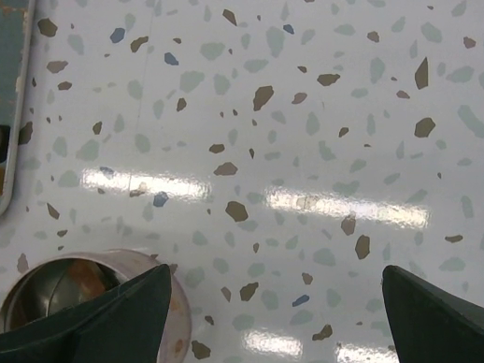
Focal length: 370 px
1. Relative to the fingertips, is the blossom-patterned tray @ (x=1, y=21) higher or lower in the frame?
In the frame, the blossom-patterned tray @ (x=1, y=21) appears higher than the fingertips.
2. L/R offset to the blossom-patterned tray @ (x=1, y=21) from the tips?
Close to 25.9 cm left.
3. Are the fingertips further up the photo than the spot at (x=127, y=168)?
No.
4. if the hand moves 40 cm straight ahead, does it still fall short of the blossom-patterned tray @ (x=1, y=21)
no
